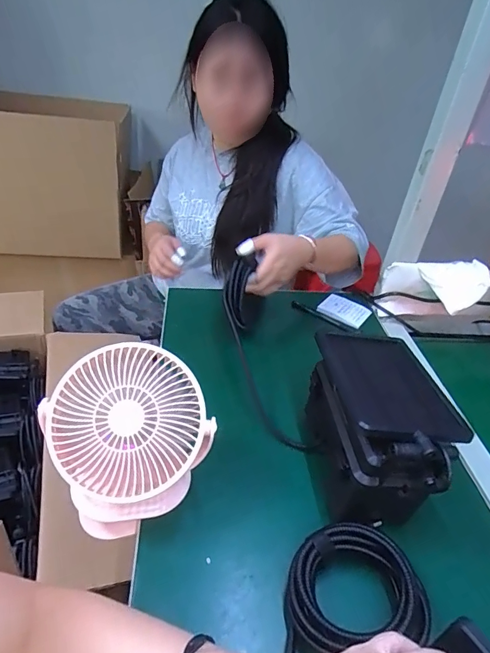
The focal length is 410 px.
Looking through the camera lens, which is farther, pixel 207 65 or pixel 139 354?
pixel 207 65

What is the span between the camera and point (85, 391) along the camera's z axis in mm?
409

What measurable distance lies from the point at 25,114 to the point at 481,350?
143.6 centimetres

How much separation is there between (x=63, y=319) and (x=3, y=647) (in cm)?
88.7

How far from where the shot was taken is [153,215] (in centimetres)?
107.1

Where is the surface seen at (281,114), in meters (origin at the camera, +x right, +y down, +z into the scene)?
(0.074, -0.437, 0.835)

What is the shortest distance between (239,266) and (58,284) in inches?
51.58

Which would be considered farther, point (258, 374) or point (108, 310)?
point (108, 310)

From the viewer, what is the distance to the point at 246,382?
2.078ft

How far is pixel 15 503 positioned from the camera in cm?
68.2

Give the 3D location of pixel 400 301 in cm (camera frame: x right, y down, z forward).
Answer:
(29.5, -4.9, 78.8)

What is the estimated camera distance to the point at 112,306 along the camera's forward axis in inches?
42.09

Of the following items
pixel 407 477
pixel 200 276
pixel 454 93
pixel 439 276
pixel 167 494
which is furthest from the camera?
pixel 200 276

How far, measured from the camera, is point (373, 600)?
1.355ft

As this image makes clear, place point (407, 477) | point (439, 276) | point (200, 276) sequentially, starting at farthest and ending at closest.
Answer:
point (200, 276)
point (439, 276)
point (407, 477)

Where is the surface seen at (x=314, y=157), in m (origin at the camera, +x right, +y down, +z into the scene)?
(0.140, -0.345, 0.829)

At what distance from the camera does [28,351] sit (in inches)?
37.53

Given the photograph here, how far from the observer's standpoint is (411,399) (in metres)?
0.460

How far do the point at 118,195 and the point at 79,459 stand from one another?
1.316 metres

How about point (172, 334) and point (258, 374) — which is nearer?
point (258, 374)

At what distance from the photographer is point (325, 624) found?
35.3cm

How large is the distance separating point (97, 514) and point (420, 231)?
635 mm

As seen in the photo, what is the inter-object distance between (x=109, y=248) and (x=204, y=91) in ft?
2.785
